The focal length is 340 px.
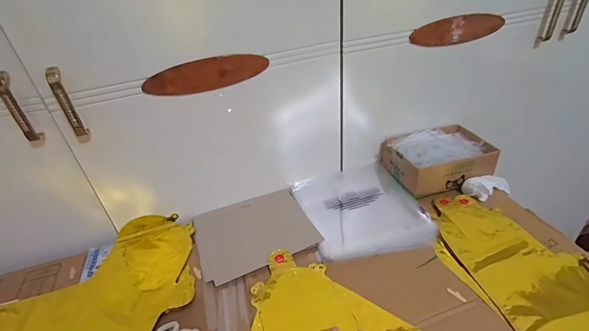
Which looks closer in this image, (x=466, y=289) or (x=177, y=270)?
(x=466, y=289)

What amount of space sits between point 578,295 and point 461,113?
1.009 metres

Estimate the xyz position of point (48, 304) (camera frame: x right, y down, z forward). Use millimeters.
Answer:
(-385, 218, 529)

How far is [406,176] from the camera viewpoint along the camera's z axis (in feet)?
2.178

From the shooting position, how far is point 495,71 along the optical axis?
1.168 m

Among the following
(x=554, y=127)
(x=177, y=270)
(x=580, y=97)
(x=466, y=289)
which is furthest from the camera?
(x=554, y=127)

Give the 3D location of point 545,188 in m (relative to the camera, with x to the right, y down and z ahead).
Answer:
(0.942, 0.088, 1.267)

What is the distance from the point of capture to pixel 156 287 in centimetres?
53.9

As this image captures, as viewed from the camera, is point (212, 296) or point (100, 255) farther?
point (100, 255)

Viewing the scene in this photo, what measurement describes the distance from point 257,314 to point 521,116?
119.1cm

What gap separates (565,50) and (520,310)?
0.861 meters

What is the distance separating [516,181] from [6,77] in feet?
5.086

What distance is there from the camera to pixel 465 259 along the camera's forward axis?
53.6 cm

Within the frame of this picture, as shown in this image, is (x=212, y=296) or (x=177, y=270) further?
(x=177, y=270)

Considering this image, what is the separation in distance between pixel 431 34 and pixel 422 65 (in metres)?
0.792

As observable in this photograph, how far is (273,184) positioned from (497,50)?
2.995 feet

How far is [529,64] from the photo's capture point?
1063mm

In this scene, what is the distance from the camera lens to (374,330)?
454 millimetres

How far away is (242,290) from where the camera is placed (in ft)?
1.708

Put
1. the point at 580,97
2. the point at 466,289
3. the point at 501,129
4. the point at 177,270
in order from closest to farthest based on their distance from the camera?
the point at 466,289 → the point at 177,270 → the point at 580,97 → the point at 501,129

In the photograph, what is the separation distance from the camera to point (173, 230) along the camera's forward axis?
0.650 metres

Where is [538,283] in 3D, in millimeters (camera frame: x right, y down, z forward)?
(363, 175, 501)

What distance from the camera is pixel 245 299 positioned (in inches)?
19.95
